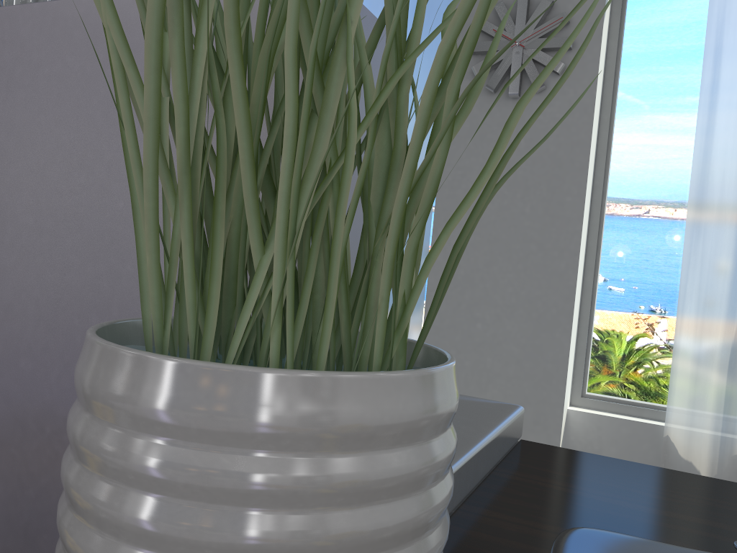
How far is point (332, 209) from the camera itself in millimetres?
220

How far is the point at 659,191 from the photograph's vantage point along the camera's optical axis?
317 centimetres

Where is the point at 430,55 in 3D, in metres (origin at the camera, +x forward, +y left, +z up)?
(3.44, -0.34, 1.19)

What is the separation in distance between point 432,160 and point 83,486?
17cm

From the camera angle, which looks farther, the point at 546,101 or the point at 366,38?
the point at 366,38

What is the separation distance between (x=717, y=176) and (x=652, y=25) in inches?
34.4

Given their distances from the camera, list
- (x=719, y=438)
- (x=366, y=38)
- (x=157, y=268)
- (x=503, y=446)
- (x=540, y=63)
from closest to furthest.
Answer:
(x=157, y=268), (x=366, y=38), (x=503, y=446), (x=719, y=438), (x=540, y=63)

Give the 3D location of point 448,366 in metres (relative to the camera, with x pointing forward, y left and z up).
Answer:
(0.23, -0.03, -0.03)

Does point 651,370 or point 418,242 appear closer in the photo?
point 418,242

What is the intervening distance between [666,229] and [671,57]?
851mm

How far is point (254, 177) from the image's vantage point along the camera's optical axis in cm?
21

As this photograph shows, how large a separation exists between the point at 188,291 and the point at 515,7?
133 inches

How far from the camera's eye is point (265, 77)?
20 centimetres

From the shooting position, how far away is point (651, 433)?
304 cm

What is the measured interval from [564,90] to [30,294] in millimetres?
3032

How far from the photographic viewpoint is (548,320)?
310cm

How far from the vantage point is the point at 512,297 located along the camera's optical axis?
3178 mm

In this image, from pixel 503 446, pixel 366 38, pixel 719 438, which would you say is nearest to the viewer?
pixel 366 38

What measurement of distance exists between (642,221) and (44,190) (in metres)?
3.18

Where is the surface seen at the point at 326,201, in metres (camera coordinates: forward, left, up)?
(0.22, 0.01, 0.03)

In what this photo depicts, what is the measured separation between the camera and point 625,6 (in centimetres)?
324

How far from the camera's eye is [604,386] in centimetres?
325
